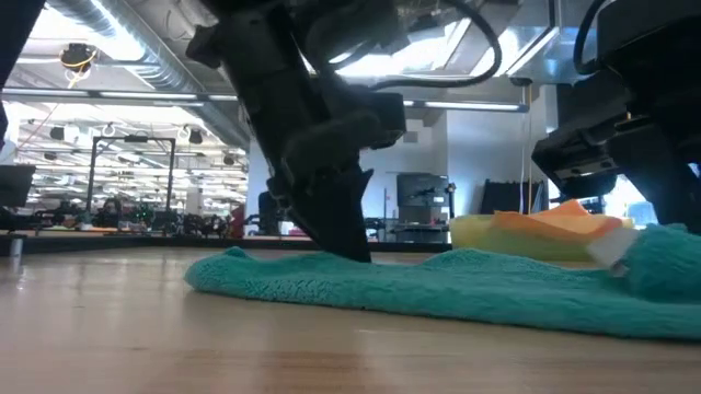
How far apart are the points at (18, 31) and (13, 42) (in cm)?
1.2
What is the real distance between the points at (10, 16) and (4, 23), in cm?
0.8
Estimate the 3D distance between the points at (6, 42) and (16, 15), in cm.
2.9
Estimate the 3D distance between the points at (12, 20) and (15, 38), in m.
0.018
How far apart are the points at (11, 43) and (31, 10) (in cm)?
4.0
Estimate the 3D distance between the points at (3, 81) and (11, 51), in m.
0.033
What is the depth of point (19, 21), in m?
0.365
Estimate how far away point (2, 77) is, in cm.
37.6
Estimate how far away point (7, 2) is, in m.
0.351
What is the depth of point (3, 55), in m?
0.368
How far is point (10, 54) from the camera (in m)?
0.372
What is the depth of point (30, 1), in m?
0.365
